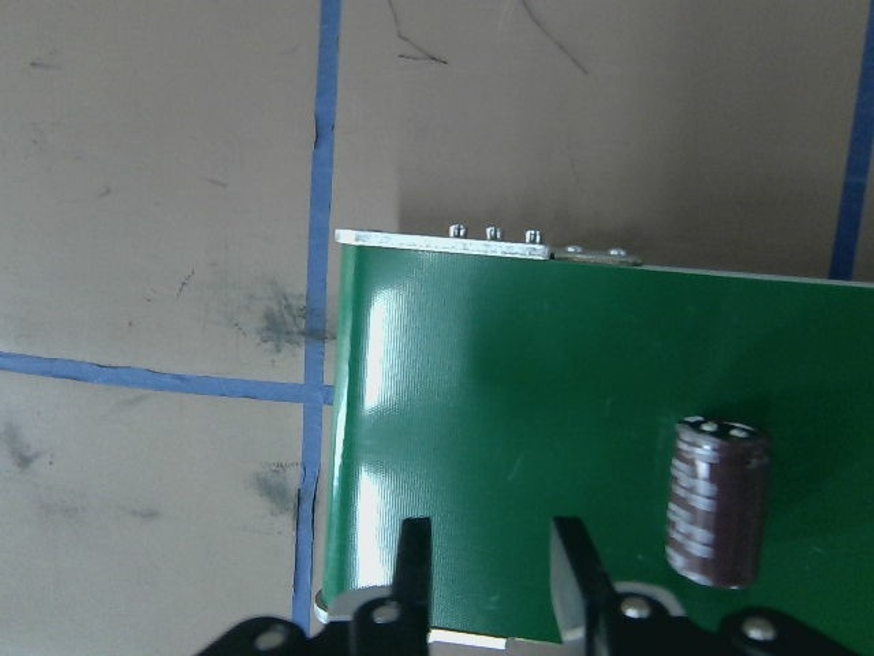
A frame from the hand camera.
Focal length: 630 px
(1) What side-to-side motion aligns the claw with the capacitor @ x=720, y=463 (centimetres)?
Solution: It comes to 8.2 centimetres right.
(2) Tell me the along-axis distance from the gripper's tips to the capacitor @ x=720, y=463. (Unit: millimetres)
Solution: Estimated 53 millimetres.
